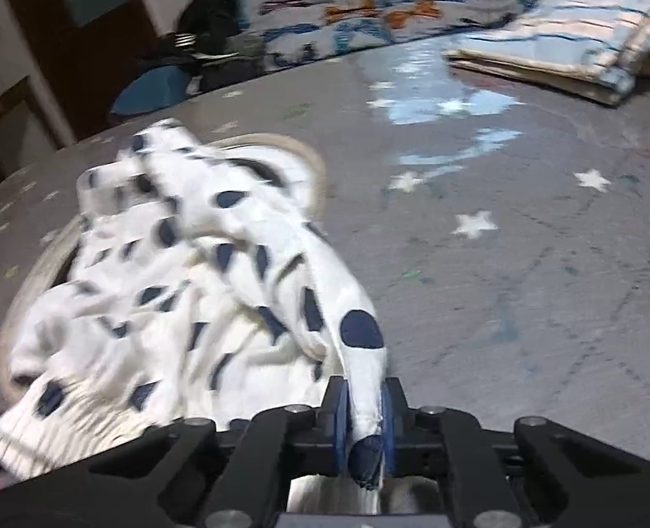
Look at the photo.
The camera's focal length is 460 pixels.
Has the spot at pixel (22, 96) got more than 500 centimeters of space between it and the camera? No
Report the depth value at the spot at pixel (206, 51). Use cm. Tell me briefly. 153 centimeters or so.
Is the separation between the spot at pixel (7, 75) and the camera under 100 centimeters? No
